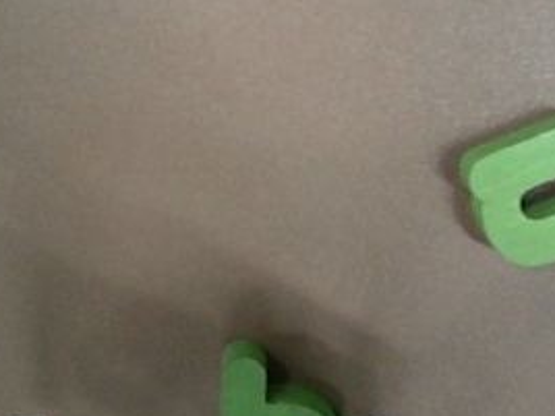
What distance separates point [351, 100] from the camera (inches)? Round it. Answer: Approximately 6 in
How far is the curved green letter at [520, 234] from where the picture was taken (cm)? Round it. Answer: Approximately 14 cm
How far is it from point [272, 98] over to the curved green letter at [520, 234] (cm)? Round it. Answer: Approximately 5 cm
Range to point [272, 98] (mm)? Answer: Approximately 145 mm
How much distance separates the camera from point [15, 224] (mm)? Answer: Approximately 150 mm
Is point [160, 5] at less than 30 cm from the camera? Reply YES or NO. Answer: YES
